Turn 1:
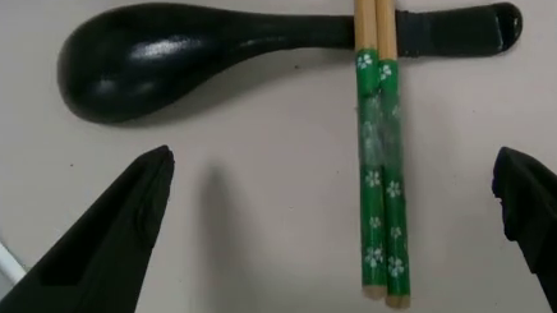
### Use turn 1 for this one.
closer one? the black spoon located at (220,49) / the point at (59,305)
The point at (59,305).

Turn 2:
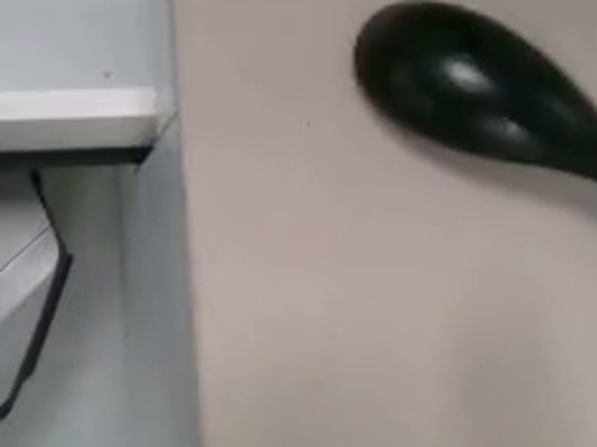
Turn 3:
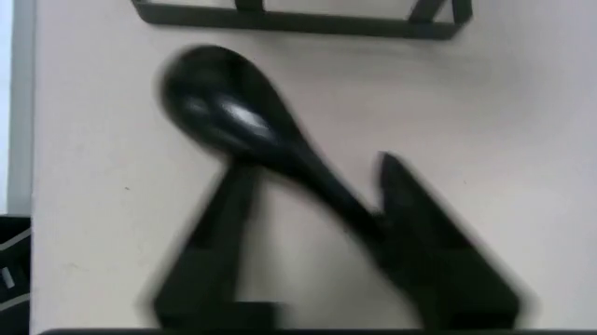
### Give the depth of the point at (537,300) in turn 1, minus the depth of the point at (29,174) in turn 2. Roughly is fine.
-60 centimetres.

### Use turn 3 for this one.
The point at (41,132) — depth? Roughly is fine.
12 centimetres.

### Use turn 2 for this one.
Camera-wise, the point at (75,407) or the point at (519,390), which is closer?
The point at (519,390).

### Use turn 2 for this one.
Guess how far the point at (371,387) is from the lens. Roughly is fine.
21 centimetres.

